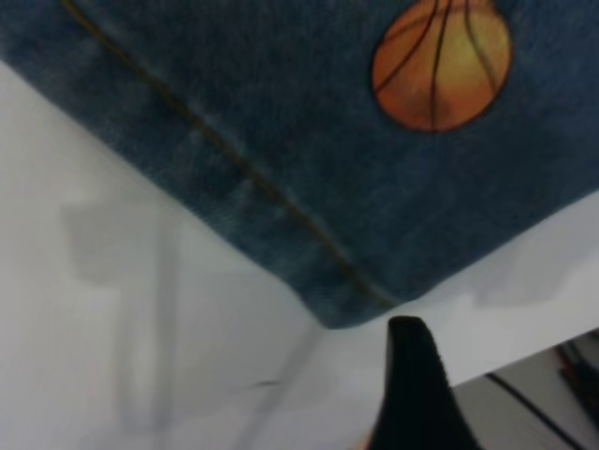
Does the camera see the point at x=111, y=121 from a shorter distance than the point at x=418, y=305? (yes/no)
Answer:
yes
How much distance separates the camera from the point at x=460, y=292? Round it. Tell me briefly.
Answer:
It's roughly 17 centimeters from the lens.
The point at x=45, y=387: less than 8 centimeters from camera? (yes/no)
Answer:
no
